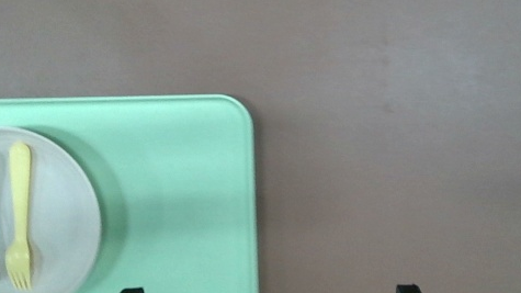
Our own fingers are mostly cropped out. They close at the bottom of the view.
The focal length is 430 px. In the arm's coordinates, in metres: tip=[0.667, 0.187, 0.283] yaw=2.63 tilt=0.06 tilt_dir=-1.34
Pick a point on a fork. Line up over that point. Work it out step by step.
Fork: pixel (19, 212)
Spot straight below the gripper: (298, 175)
Offset right in the image ≈ -0.295 m
Offset up in the image ≈ -0.037 m
Image right, in the arm's axes = (cos(yaw), sin(yaw)) = (cos(2.63), sin(2.63)) = (-0.872, 0.490)
Image up, in the arm's axes = (-sin(yaw), cos(yaw)) = (-0.490, -0.872)
Move = offset right × image right + offset up × image up = -0.295 × (-0.872, 0.490) + (-0.037) × (-0.490, -0.872) = (0.275, -0.112) m
New position = tip + move = (0.667, 0.187) + (0.275, -0.112) = (0.942, 0.075) m
Distance to move = √(0.275² + (-0.112)²) = 0.297 m
Lined up to begin with (within 0.02 m)? 0.297 ≥ 0.02, so no
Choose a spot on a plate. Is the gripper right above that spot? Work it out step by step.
Plate: pixel (60, 212)
Spot straight below the gripper: (298, 175)
Offset right in the image ≈ -0.253 m
Offset up in the image ≈ -0.038 m
Image right, in the arm's axes = (cos(yaw), sin(yaw)) = (cos(2.63), sin(2.63)) = (-0.872, 0.490)
Image up, in the arm's axes = (-sin(yaw), cos(yaw)) = (-0.490, -0.872)
Move = offset right × image right + offset up × image up = -0.253 × (-0.872, 0.490) + (-0.038) × (-0.490, -0.872) = (0.239, -0.091) m
New position = tip + move = (0.667, 0.187) + (0.239, -0.091) = (0.906, 0.096) m
Distance to move = √(0.239² + (-0.091)²) = 0.256 m
Lined up (within 0.02 m)? 0.256 ≥ 0.02, so no
